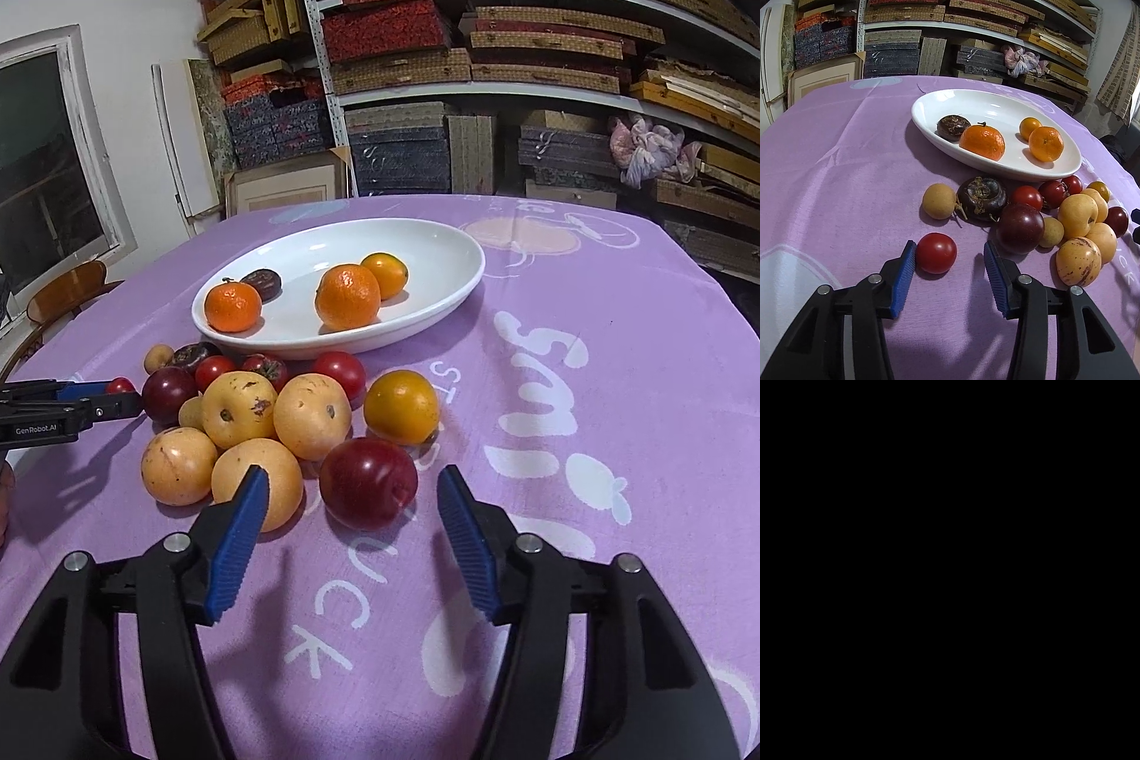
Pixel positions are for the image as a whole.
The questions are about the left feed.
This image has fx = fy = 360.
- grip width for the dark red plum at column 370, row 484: 3.9 cm
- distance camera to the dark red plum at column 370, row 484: 13.1 cm
